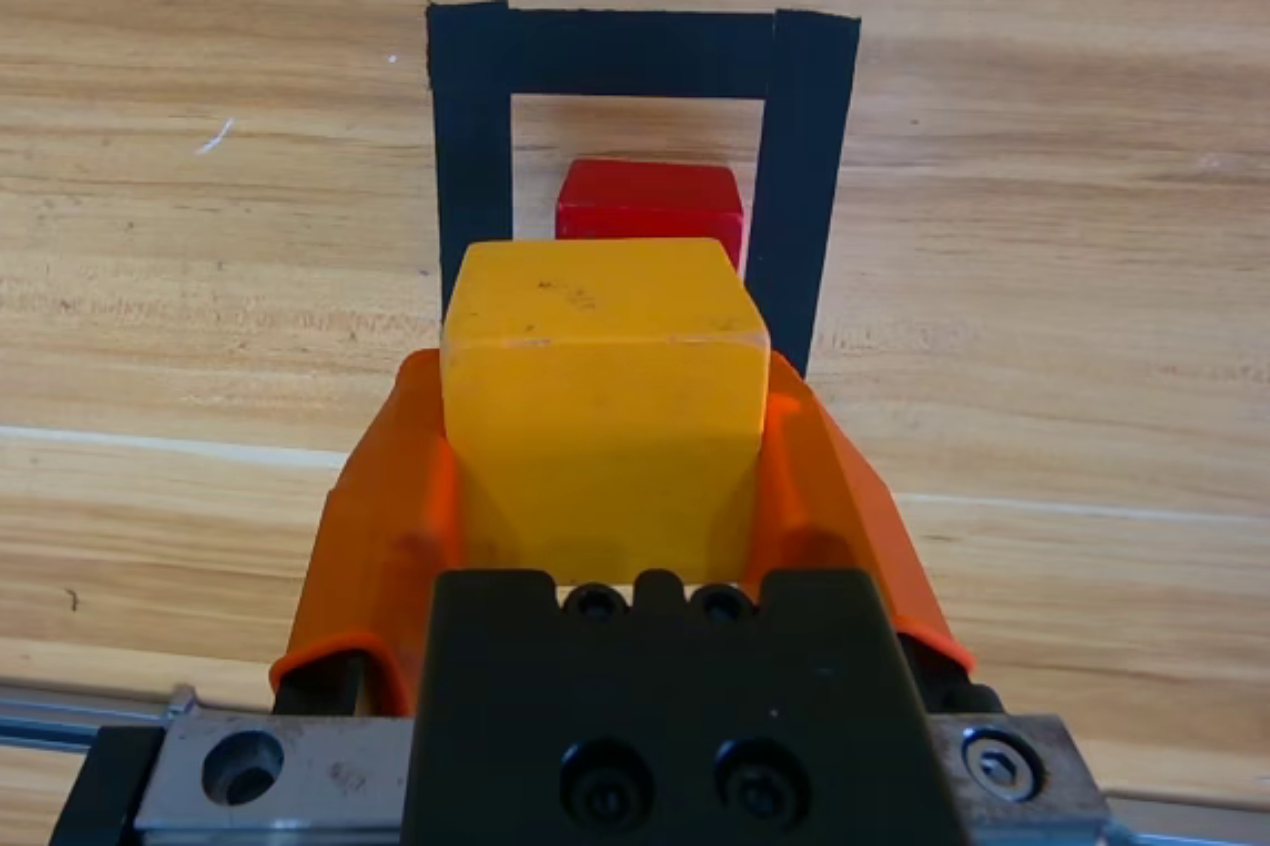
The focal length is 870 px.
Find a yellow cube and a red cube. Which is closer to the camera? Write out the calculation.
Yellow cube: pixel (605, 394), depth: about 11.5 cm
Red cube: pixel (653, 200), depth: about 18.5 cm
Depths: 11.5 < 18.5
Closer to the camera: yellow cube
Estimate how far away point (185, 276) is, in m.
0.247
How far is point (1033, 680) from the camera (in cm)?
27.6
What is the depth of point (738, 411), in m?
0.117
